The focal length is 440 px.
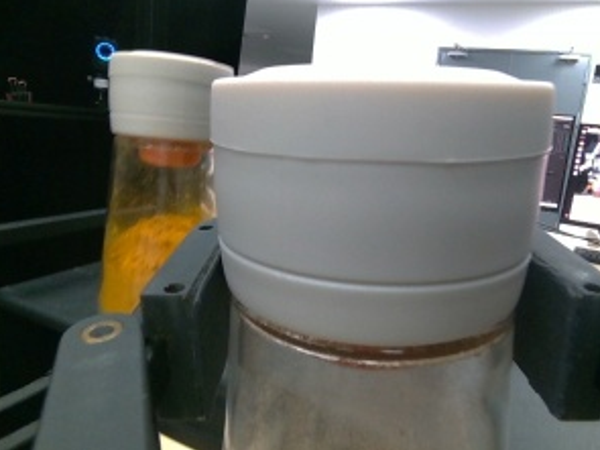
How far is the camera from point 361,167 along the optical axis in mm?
60

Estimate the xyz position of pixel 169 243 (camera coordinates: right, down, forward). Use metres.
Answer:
(-0.062, 0.009, 0.217)

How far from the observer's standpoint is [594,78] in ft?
8.919

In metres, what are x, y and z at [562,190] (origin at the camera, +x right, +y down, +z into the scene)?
(0.969, -0.128, 1.578)

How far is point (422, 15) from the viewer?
322.2cm

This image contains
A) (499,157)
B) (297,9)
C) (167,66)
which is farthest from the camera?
(297,9)

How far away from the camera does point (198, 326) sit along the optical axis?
0.076m

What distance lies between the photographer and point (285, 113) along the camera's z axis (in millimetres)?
61

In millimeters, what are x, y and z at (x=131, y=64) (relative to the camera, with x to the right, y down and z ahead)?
(-76, -72, 202)

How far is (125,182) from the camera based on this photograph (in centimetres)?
21.4

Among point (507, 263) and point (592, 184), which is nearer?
point (507, 263)

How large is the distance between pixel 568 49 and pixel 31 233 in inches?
131.78

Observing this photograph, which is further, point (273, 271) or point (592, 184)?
point (592, 184)

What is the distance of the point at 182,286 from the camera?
0.255 feet

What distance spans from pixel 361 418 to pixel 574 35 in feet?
11.324

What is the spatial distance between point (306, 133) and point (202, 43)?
1.566 m

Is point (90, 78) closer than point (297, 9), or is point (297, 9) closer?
point (90, 78)

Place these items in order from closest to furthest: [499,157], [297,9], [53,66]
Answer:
[499,157]
[53,66]
[297,9]

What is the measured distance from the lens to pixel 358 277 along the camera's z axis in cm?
6.5

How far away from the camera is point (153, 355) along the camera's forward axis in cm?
7.3

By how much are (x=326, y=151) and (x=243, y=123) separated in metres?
0.014

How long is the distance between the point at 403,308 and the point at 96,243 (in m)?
1.677

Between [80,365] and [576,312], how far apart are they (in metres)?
0.077
